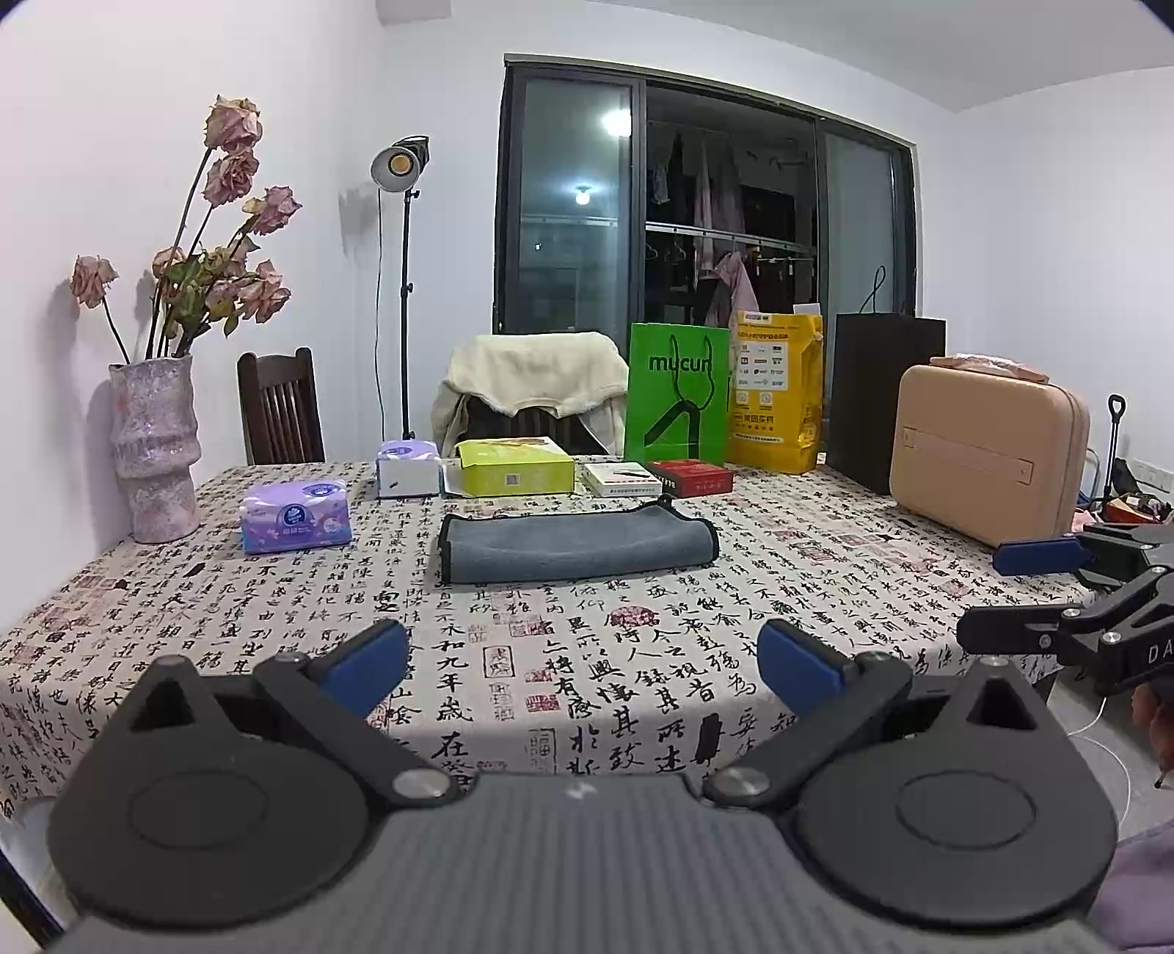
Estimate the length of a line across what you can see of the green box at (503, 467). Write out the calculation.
Real span: about 17.3 cm
Endpoints: (458, 469), (574, 465)
Apparent span = sqrt((574 - 458)^2 + (469 - 465)^2) = 116 px
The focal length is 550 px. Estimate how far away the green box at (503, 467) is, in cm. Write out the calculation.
Depth = focal length * real span / apparent span = 550 * 17.3 / 116 = 82.0 cm
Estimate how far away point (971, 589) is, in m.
0.499
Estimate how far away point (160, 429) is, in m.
0.535
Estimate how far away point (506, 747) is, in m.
0.328
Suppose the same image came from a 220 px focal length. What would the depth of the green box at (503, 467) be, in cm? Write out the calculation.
Depth = focal length * real span / apparent span = 220 * 17.3 / 116 = 32.8 cm
